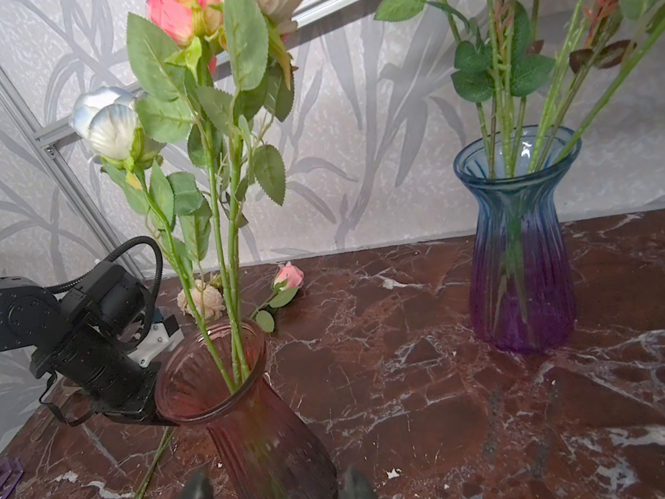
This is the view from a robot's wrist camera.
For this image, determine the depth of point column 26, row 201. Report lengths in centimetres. Approximately 73.7 cm.
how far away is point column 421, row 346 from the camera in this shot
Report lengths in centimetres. It's about 52.1 cm away.
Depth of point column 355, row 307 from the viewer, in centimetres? The depth is 61.6 cm.
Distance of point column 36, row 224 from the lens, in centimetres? Somewhere near 75.0 cm.
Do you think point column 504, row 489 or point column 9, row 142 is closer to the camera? That would be point column 504, row 489.
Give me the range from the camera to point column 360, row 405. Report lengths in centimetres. Maybe 47.3 cm.
